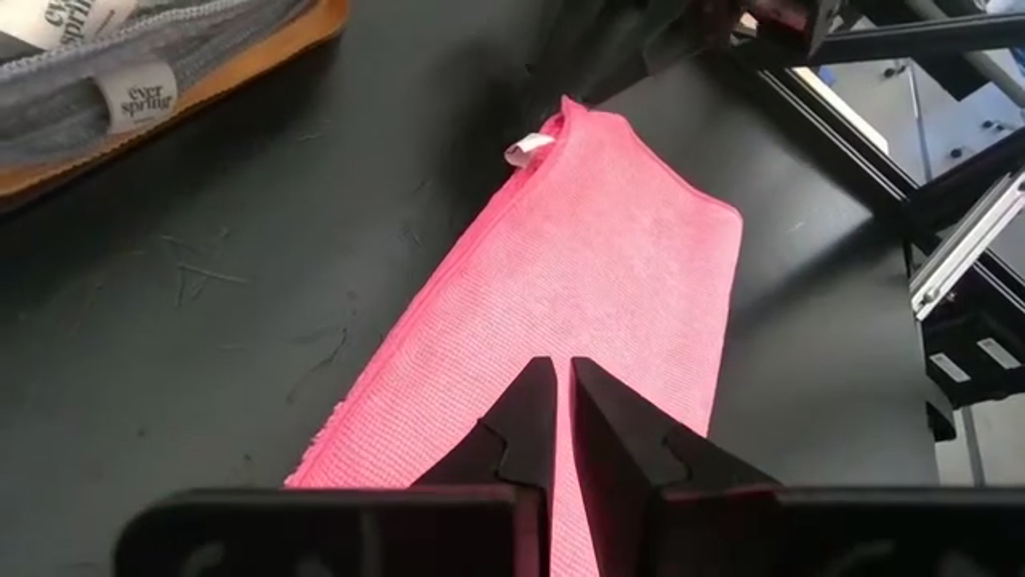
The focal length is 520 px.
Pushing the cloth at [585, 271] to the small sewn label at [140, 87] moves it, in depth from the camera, closer
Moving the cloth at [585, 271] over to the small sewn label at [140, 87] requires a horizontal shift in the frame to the left.
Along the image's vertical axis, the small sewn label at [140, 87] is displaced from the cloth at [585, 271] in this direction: up.
